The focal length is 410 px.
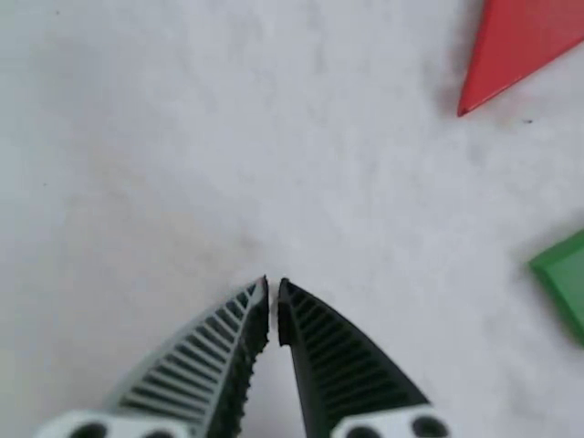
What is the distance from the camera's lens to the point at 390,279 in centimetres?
13.4

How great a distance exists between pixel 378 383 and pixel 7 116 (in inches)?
6.36

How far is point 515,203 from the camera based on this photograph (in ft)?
0.410

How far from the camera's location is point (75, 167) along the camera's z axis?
0.499ft

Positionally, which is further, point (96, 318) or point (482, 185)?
point (96, 318)

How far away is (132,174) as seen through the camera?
0.148 m

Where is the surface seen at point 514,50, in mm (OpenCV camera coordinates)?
(60, -46, 112)

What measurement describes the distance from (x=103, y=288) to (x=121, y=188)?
3.8 cm

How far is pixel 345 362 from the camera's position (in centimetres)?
9.2

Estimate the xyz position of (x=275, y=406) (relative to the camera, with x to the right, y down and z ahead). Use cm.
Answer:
(-0.6, 6.4, 14.4)

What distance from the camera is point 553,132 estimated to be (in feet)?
0.400

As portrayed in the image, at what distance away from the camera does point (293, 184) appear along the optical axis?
137mm

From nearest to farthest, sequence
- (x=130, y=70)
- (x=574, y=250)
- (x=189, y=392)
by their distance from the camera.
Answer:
1. (x=189, y=392)
2. (x=574, y=250)
3. (x=130, y=70)

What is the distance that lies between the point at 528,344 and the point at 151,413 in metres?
0.111

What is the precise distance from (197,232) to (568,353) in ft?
0.407

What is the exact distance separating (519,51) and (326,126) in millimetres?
57

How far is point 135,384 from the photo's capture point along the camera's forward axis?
83 millimetres

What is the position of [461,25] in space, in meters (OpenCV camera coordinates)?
(0.051, -0.059, 0.124)

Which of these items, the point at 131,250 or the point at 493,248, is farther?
the point at 131,250

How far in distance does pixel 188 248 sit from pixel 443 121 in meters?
0.094

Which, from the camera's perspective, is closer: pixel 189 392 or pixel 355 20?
pixel 189 392

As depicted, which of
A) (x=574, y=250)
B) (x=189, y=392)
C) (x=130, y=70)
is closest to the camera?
(x=189, y=392)

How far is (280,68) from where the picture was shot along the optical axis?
13.5 cm
